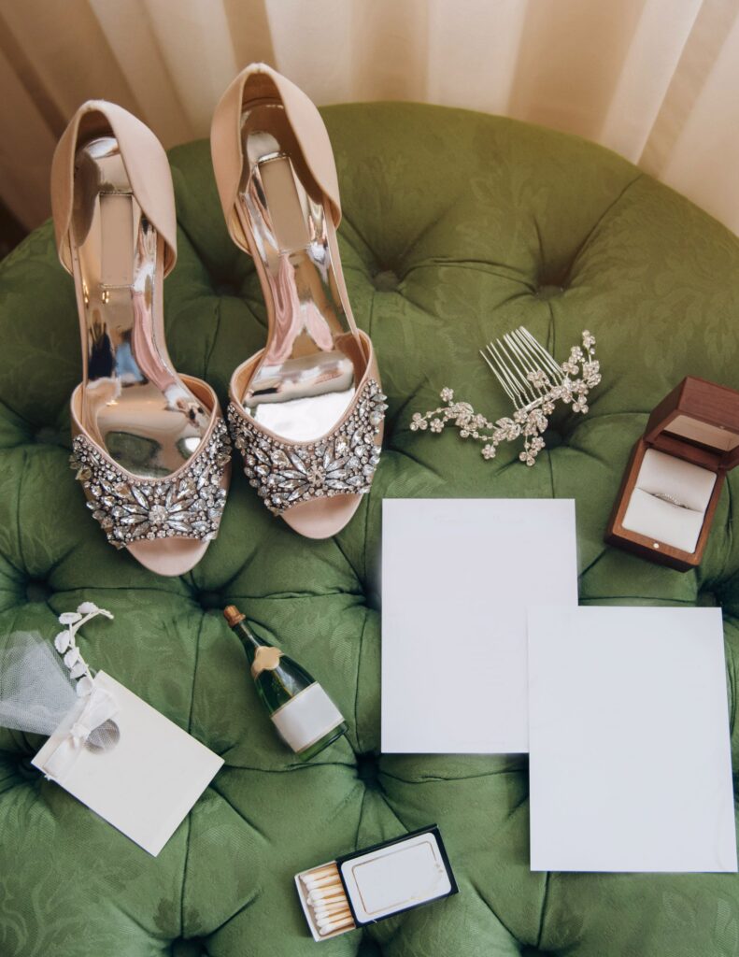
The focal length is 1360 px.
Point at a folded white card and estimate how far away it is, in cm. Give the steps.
Position in the image: (466, 617)
Edge pixels: (432, 751), (497, 499)
Size in the image = sqrt((497 - 432)^2 + (751 - 499)^2) = 260 px
Real size ≈ 13.1 cm
Depth = focal length * real size / size in the image = 1360 * 13.1 / 260 = 68.5 cm
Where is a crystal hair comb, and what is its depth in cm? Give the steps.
Position in the image: (521, 391)
Edge pixels: (415, 431), (594, 354)
Size in the image = sqrt((594 - 415)^2 + (431 - 354)^2) = 195 px
Real size ≈ 10.1 cm
Depth = focal length * real size / size in the image = 1360 * 10.1 / 195 = 70.4 cm
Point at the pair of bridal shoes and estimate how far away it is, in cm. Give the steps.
Position in the image: (270, 390)
Edge pixels: (193, 565), (232, 83)
Size in the image = sqrt((232 - 193)^2 + (565 - 83)^2) = 484 px
Real size ≈ 24.9 cm
Depth = focal length * real size / size in the image = 1360 * 24.9 / 484 = 70.0 cm
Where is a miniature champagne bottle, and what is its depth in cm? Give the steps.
Position in the image: (288, 692)
Edge pixels: (227, 607), (326, 747)
Size in the image = sqrt((326 - 227)^2 + (747 - 607)^2) = 171 px
Real size ≈ 8.3 cm
Depth = focal length * real size / size in the image = 1360 * 8.3 / 171 = 66.0 cm
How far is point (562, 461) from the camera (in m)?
0.69
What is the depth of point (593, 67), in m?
0.75
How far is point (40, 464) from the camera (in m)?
0.69
